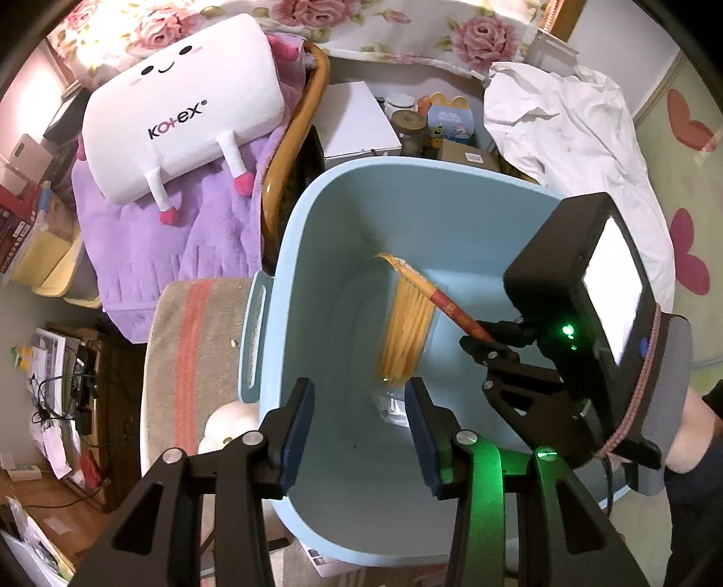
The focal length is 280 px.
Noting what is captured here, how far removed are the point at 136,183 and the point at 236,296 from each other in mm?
311

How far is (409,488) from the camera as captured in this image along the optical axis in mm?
194

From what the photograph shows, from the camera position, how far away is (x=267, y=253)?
1.401 feet

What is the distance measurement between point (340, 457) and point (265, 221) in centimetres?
34.5

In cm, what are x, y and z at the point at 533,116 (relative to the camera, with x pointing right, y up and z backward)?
(36.1, 39.9, -37.3)

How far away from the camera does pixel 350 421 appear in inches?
10.27

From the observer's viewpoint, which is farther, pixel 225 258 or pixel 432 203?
pixel 225 258

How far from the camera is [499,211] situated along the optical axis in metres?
0.20

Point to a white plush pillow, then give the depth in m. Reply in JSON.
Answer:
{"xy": [181, 109], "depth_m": 0.287}

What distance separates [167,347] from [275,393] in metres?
0.24

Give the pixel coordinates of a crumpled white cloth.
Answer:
(574, 136)

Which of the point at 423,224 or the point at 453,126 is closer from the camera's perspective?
the point at 423,224

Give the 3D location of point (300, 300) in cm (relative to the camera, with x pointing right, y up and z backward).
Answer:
(-3.1, 0.7, -15.4)

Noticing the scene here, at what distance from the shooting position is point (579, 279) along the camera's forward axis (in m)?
0.07

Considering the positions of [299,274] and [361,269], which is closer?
[299,274]

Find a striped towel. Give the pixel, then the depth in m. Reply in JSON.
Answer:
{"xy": [199, 361], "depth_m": 0.276}

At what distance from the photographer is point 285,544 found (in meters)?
0.22

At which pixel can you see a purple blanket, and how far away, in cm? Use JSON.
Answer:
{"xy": [199, 235], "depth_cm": 42.7}

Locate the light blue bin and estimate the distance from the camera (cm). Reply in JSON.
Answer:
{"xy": [407, 217], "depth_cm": 22.2}

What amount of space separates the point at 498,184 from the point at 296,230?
0.498 feet

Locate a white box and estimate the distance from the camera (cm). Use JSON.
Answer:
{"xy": [357, 120], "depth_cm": 47.8}

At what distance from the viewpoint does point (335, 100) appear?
485 mm

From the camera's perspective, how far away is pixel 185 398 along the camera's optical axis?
0.867ft
